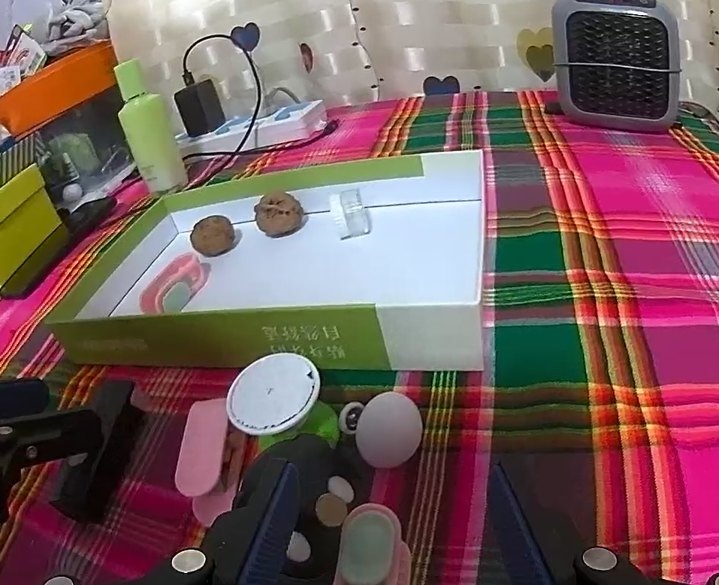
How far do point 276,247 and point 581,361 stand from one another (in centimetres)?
19.6

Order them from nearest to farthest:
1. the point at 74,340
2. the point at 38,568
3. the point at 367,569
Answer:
the point at 367,569 → the point at 38,568 → the point at 74,340

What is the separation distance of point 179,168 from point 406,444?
0.416 metres

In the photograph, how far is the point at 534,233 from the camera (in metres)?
0.245

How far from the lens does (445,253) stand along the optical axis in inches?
9.64

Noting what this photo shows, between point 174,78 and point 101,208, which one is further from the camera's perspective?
point 174,78

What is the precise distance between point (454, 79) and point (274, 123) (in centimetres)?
23.2

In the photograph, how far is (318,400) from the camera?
0.183 m

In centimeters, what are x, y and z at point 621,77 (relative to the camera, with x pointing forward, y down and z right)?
(32.8, -19.8, 22.2)

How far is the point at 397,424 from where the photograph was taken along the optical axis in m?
0.142

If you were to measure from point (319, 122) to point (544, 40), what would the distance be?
301mm

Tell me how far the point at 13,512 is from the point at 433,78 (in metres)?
0.592

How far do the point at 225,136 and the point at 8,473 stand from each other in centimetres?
46.5

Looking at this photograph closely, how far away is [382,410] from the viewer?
0.144 metres

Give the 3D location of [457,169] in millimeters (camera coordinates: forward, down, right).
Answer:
(274, -76, 59)

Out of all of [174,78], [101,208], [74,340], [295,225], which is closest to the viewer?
[74,340]

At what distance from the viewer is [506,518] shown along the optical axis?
0.292ft

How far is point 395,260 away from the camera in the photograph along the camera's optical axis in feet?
0.820

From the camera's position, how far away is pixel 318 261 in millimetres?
267

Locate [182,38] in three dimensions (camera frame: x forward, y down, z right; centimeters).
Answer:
(59.4, -39.4, -27.1)

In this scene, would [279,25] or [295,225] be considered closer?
[295,225]

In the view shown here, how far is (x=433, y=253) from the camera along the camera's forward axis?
246mm

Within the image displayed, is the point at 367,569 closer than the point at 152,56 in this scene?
Yes
